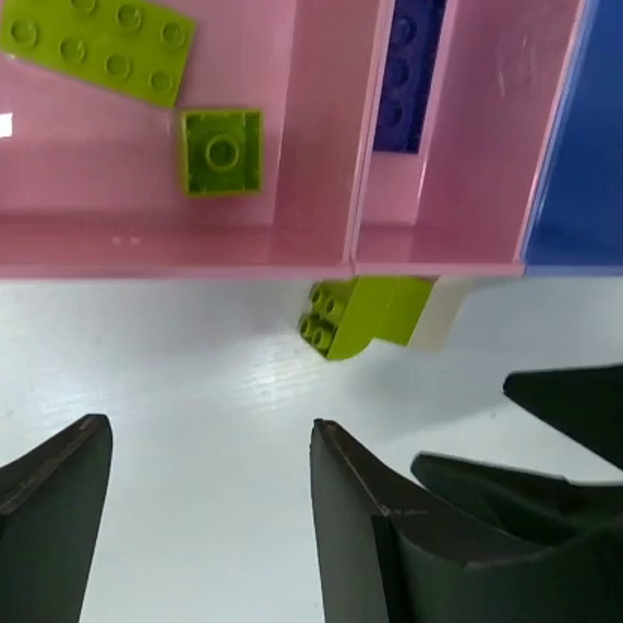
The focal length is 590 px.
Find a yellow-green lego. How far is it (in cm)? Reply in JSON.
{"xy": [355, 313], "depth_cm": 26.5}
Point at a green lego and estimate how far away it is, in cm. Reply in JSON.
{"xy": [221, 141], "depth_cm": 23.0}
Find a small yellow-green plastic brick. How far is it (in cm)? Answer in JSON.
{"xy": [122, 44], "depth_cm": 20.6}
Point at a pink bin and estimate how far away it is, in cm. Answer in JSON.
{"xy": [18, 170], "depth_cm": 23.1}
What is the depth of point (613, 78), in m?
0.266
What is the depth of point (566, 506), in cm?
17.6
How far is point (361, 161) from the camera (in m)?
0.197
